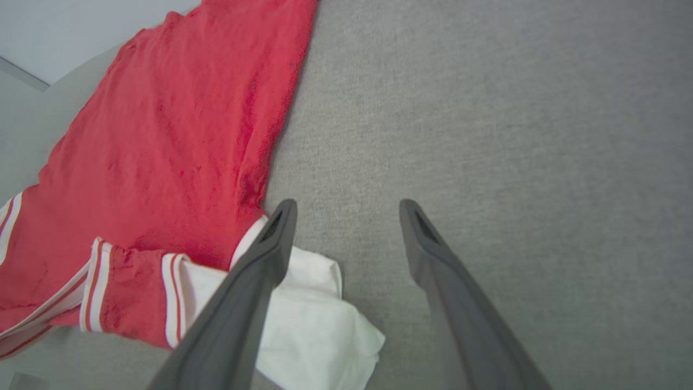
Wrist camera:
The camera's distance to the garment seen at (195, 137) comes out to 22.9 cm.
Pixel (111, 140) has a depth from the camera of 27.3 cm.
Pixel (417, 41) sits 19.3 cm from the camera.
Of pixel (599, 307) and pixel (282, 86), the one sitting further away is pixel (282, 86).
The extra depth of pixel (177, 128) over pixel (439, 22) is 4.8 cm.
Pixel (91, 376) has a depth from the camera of 20.0 cm.
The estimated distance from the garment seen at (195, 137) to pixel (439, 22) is 21.9 cm.
